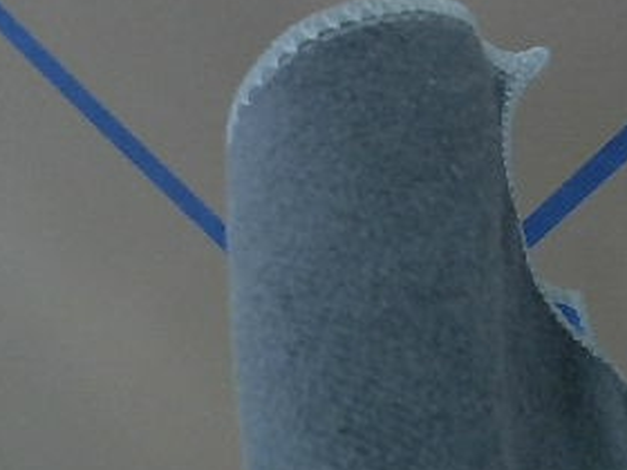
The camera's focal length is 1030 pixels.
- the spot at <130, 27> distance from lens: 17.8 inches
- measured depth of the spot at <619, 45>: 16.0 inches
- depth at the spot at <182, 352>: 19.1 inches
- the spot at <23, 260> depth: 19.5 inches
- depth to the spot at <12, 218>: 19.4 inches
